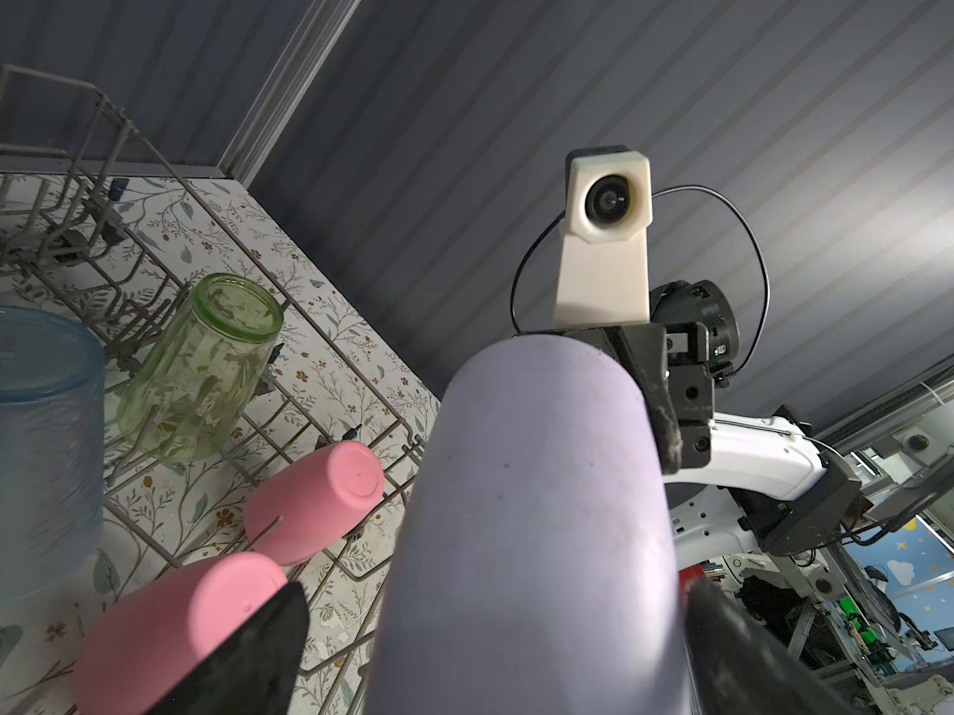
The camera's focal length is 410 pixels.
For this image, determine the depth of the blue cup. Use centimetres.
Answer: 19.1
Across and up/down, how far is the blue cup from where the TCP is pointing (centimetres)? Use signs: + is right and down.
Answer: -22.7, -0.9
